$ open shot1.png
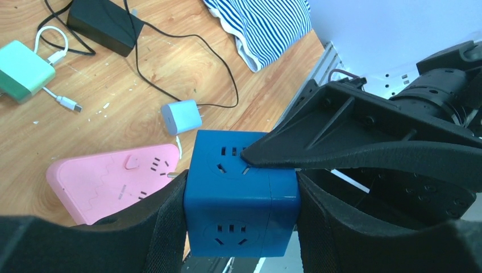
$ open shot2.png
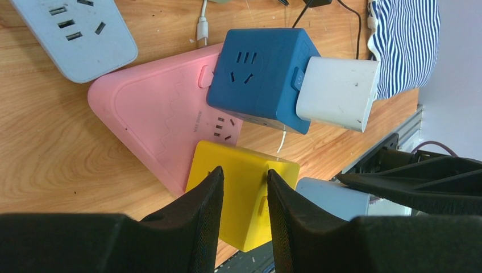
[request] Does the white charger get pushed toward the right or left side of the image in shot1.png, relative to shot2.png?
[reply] left
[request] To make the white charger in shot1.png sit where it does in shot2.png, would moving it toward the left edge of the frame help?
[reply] no
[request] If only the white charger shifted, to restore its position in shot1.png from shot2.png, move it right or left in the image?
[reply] left
